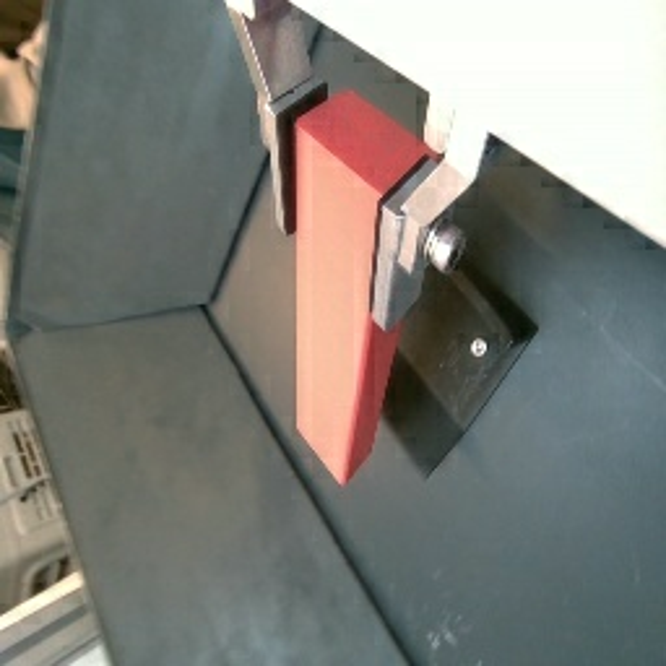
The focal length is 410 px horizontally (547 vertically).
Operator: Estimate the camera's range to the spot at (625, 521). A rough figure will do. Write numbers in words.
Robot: Twenty-five centimetres.
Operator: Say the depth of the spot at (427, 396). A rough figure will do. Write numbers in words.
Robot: Thirty-two centimetres.
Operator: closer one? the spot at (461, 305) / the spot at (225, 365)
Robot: The spot at (461, 305).
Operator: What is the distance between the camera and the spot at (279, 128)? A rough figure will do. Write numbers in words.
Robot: Thirteen centimetres.
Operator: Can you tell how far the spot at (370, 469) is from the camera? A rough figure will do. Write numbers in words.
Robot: Thirty-six centimetres.
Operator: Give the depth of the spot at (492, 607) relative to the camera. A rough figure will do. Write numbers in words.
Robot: Thirty centimetres.
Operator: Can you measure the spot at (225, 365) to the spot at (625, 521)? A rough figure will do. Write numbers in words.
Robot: Thirty-seven centimetres.
